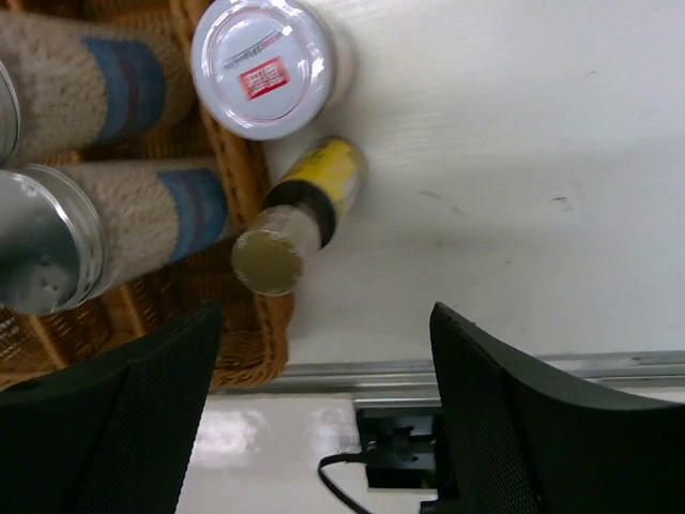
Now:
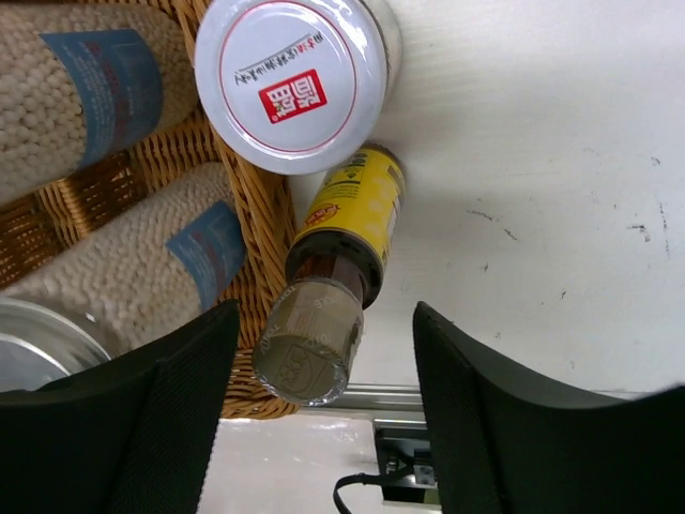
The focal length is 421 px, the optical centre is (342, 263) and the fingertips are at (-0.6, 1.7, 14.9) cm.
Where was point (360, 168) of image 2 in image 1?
[324, 148]
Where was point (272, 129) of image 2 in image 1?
[248, 104]
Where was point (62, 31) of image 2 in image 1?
[91, 37]
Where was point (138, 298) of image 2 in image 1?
[134, 208]
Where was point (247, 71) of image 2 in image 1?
[231, 60]
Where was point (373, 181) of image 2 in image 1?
[333, 157]
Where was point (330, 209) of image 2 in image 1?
[297, 170]
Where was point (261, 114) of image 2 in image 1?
[240, 93]
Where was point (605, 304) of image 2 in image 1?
[543, 270]
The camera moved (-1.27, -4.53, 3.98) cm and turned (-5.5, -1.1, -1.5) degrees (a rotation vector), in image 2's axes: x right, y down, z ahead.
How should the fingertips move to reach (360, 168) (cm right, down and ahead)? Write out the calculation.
In image 1: (324, 148)
Lens distortion: small
With the camera's turn undone = (324, 148) rotated by (5.5, 1.1, 1.5) degrees = (335, 103)
Disparity in y = 103 − 168 = -65 px
Pixels from centre = 103 − 263 = -160 px
Depth = (focal length × move down − pixels from centre × move ahead) / disparity = (421 × (-4.53) − (-160) × 3.98) / (-65) = (-1907.13 − (-636.8)) / (-65) = -1270.33 / (-65) = 19.5 cm
Right of the camera = (x − centre x) × depth / focal length = (360 − 342) × 19.5 / 421 = 0.8 cm
Down from the camera = (y − centre y) × depth / focal length = (168 − 263) × 19.5 / 421 = -4.4 cm
Offset = (right, down, depth) − fingertips = (0.8, -4.4, 19.5) − (-0.6, 1.7, 14.9) = (1.4, -6.1, 4.6) cm
If I closed now, would that point be between the fingertips? no
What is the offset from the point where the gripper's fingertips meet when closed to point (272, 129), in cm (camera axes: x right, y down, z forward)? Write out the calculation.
In image 1: (248, 104)
Lens distortion: small
With the camera's turn undone = (248, 104) rotated by (5.5, 1.1, 1.5) degrees = (258, 54)
Disparity in y = 54 − 129 = -75 px
Pixels from centre = 54 − 263 = -209 px
Depth = (focal length × move down − pixels from centre × move ahead) / disparity = (421 × (-4.53) − (-209) × 3.98) / (-75) = (-1907.13 − (-831.82)) / (-75) = -1075.31 / (-75) = 14.3 cm
Right of the camera = (x − centre x) × depth / focal length = (272 − 342) × 14.3 / 421 = -2.4 cm
Down from the camera = (y − centre y) × depth / focal length = (129 − 263) × 14.3 / 421 = -4.6 cm
Offset = (right, down, depth) − fingertips = (-2.4, -4.6, 14.3) − (-0.6, 1.7, 14.9) = (-1.8, -6.3, -0.6) cm
If I closed now, would that point be between the fingertips? no
